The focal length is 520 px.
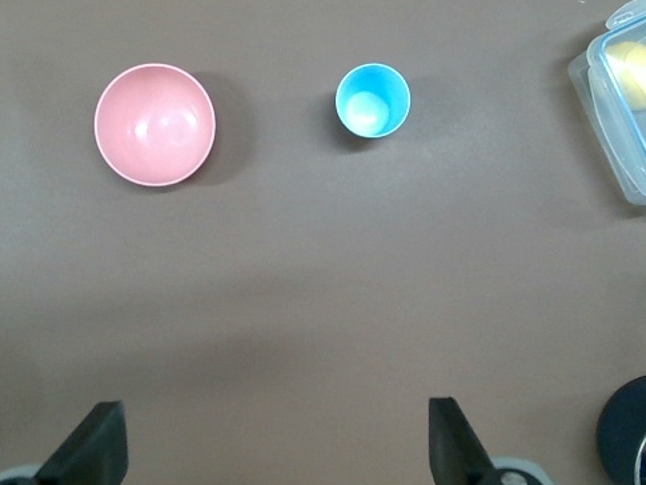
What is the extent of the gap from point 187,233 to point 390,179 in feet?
0.83

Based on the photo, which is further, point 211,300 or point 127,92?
point 211,300

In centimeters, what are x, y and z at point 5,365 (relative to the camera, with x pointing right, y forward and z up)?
(-39.4, 63.6, -15.3)

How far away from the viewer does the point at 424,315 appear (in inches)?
24.69

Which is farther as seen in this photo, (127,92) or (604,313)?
(604,313)

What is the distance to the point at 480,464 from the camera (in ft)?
0.39

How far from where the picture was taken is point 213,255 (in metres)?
0.62

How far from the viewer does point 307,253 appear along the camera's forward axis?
24.52 inches

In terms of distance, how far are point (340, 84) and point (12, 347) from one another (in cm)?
51.0

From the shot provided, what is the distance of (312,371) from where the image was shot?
63.3 centimetres

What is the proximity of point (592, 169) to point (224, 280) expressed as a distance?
1.510 feet

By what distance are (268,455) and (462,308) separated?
0.30m

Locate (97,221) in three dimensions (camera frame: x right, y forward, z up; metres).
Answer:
(-0.275, 0.622, 0.025)

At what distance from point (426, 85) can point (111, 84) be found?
36.4 centimetres

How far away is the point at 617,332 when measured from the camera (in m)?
0.63

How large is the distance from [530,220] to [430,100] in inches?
7.34

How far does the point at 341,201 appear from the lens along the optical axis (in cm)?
61.8

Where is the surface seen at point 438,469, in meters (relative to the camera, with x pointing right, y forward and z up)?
(0.031, 0.142, -0.061)

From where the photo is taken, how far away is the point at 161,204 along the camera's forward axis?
620 millimetres

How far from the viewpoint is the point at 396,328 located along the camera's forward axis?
629mm

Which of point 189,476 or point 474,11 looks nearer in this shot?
point 474,11
